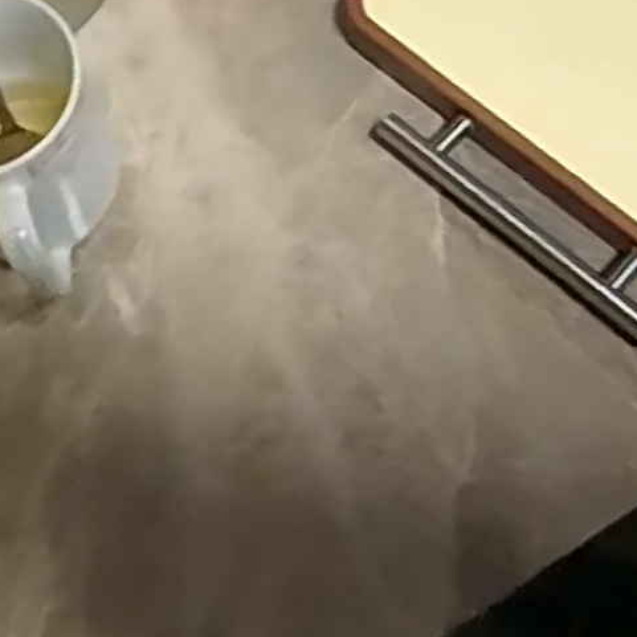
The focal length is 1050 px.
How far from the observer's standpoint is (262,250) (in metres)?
0.47

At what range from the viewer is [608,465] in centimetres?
43.4

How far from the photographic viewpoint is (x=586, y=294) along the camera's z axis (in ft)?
1.48

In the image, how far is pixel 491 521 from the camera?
429mm

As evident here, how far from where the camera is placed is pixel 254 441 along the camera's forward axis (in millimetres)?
442

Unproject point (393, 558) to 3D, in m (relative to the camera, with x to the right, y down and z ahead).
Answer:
(0.030, 0.095, 0.426)

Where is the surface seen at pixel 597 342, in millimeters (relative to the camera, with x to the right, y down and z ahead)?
(118, 10, 453)

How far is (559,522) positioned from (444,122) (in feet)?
0.61

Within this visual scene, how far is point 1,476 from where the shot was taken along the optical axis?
0.43m

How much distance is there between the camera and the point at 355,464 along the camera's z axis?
43.8cm

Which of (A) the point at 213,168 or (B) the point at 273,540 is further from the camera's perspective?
(A) the point at 213,168

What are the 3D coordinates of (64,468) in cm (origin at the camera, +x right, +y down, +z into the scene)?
(-10.6, 6.2, 43.7)

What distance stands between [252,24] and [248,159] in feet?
0.25

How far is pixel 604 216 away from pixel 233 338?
0.17m

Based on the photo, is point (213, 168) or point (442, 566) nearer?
point (442, 566)

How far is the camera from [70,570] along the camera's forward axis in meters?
0.42

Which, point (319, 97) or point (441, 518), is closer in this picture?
point (441, 518)

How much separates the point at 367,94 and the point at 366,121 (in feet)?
0.05

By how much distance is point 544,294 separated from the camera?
0.46m

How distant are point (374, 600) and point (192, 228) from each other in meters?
0.18

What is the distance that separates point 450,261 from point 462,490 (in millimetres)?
99
